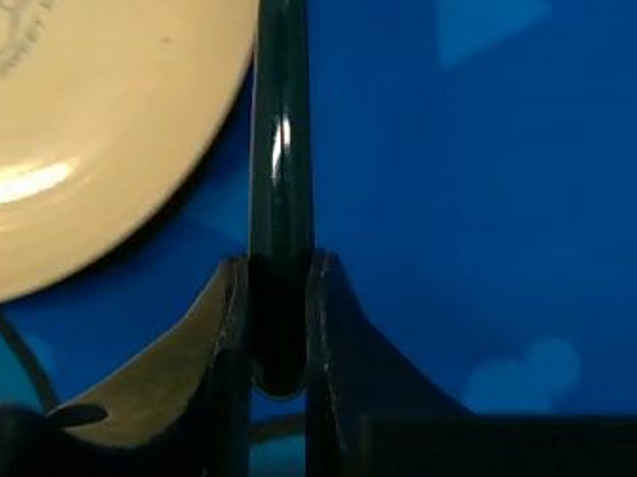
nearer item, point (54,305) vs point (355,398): Point (355,398).
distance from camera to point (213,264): 22.3 centimetres.
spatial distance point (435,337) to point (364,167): 5.2 centimetres.
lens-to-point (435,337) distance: 21.3 centimetres.
